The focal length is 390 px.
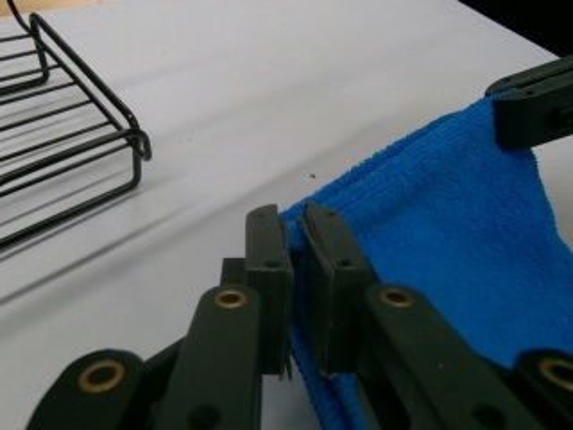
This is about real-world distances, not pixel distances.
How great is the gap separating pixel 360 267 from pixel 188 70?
25.6 centimetres

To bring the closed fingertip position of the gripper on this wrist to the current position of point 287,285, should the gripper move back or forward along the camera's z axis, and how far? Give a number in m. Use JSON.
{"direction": "back", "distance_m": 0.049}

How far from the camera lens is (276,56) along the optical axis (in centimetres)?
31.8

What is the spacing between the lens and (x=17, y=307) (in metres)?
0.151

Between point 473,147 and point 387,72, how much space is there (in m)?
0.208

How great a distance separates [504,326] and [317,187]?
0.117m

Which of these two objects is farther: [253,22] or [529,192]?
[253,22]

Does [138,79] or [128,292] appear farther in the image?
[138,79]

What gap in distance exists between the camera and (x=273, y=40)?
33.3 centimetres

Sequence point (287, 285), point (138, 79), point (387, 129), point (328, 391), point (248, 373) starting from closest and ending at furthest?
1. point (248, 373)
2. point (287, 285)
3. point (328, 391)
4. point (138, 79)
5. point (387, 129)

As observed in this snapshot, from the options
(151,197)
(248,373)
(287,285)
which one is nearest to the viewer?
(248,373)

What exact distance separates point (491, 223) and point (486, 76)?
0.888 ft

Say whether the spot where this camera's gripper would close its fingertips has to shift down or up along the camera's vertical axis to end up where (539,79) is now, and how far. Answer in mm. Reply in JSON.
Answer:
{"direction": "up", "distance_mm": 62}

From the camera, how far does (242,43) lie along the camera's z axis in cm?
31.9

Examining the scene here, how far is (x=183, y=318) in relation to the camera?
167 millimetres

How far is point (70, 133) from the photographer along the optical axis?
214 mm

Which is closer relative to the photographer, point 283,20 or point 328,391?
point 328,391

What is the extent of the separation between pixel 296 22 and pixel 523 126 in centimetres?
26.4

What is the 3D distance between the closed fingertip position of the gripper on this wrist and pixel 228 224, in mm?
95

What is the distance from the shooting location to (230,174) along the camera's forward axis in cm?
22.5

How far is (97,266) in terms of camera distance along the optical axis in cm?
17.0

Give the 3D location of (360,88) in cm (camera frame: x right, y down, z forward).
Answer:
(5.8, -10.1, 31.7)

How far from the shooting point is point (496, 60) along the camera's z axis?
0.408 metres

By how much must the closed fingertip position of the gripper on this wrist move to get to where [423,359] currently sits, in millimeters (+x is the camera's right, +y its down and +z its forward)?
(17, 9, -68)

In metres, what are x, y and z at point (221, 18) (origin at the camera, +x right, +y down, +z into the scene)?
(-0.058, -0.172, 0.336)

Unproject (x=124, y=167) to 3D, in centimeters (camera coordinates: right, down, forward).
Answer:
(-9.1, -2.6, 20.9)

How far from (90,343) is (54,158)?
0.079 m
